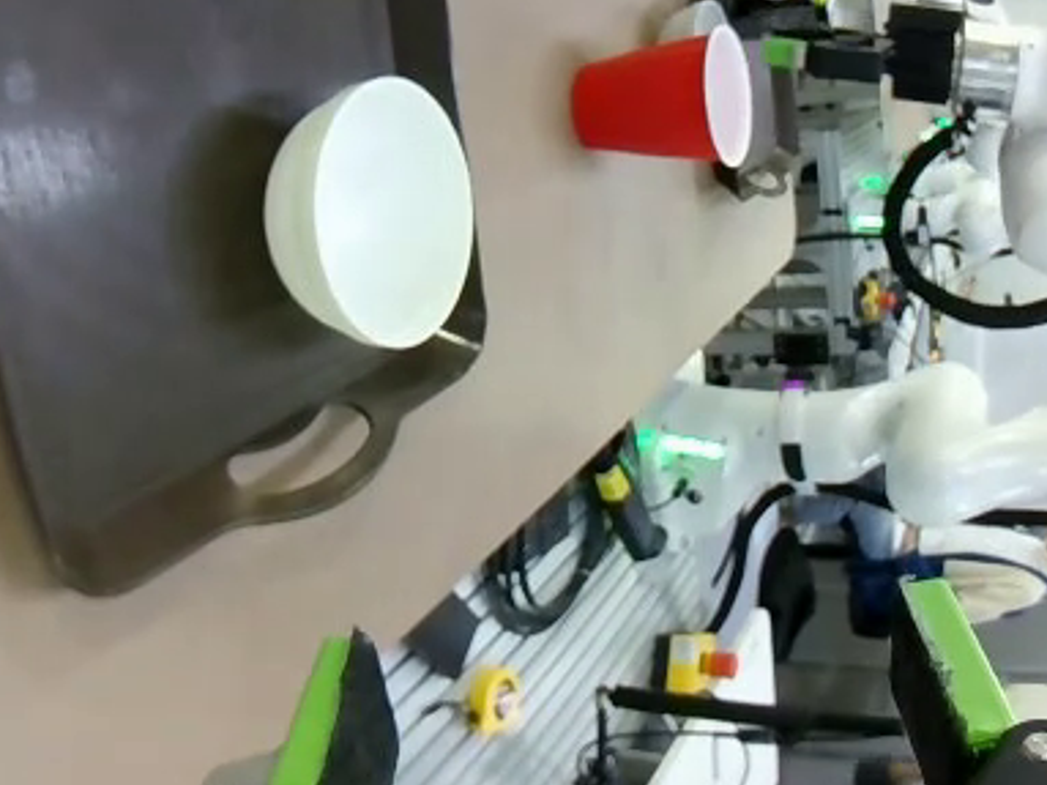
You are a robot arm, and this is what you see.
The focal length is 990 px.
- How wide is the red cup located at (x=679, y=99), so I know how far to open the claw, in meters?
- 0.074 meters
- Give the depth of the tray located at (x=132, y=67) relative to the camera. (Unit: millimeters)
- 354 millimeters
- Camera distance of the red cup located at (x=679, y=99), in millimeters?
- 627 millimeters
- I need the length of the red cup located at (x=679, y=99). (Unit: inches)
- 4.8 inches
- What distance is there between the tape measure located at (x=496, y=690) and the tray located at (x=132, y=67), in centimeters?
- 67.5 centimeters
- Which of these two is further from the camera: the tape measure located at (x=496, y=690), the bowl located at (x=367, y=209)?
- The tape measure
